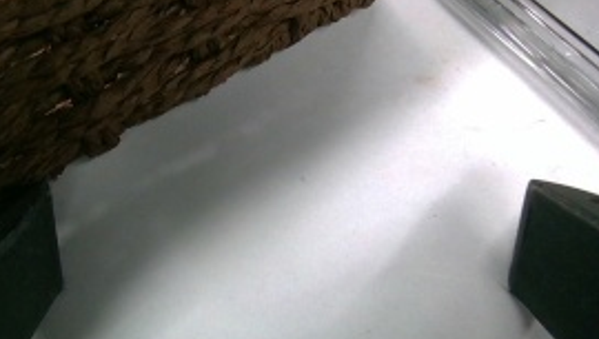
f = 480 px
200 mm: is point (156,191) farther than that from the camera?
no
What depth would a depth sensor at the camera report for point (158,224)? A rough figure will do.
approx. 97 mm
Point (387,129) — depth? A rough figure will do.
approx. 115 mm
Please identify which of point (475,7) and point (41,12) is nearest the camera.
point (41,12)
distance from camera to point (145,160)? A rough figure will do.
approx. 103 mm
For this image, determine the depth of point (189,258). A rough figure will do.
approx. 95 mm
